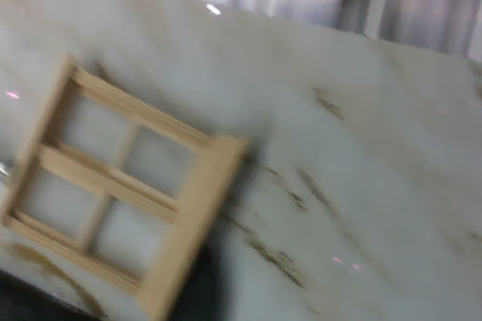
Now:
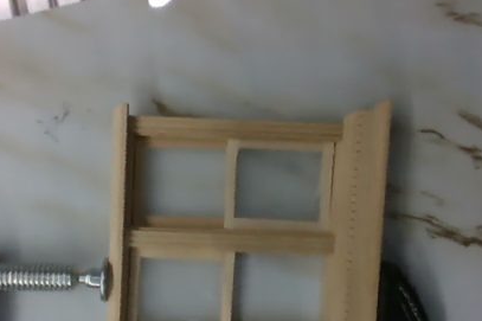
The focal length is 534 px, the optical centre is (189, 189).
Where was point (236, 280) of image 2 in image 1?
[101, 213]
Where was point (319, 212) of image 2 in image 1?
[177, 193]
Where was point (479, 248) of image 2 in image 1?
[275, 266]
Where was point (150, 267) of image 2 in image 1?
[46, 176]
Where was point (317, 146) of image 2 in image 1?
[191, 145]
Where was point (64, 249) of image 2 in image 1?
out of view
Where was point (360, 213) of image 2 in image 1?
[198, 203]
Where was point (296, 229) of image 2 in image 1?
[155, 196]
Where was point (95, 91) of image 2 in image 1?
[62, 38]
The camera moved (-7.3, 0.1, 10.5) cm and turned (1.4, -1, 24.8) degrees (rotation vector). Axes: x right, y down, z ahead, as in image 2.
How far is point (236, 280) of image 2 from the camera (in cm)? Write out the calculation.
In image 1: (101, 213)
Lens distortion: small
Corrected for the turn = (101, 213) rotated by (-1.4, 1, -24.8) degrees = (131, 258)
Shift in x = 131 − 236 = -105 px
Pixels from centre = 131 − 189 = -58 px
Depth = (focal length × move right − pixels from centre × move ahead) / shift = (534 × (-7.3) − (-58) × 10.5) / (-105) = (-3898.2 − (-609)) / (-105) = -3289.2 / (-105) = 31.3 cm
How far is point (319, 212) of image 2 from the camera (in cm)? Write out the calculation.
In image 1: (177, 193)
Lens distortion: small
Corrected for the turn = (177, 193) rotated by (-1.4, 1, -24.8) degrees = (192, 208)
Shift in x = 192 − 319 = -127 px
Pixels from centre = 192 − 189 = 3 px
Depth = (focal length × move right − pixels from centre × move ahead) / shift = (534 × (-7.3) − 3 × 10.5) / (-127) = (-3898.2 − 31.5) / (-127) = -3929.7 / (-127) = 30.9 cm
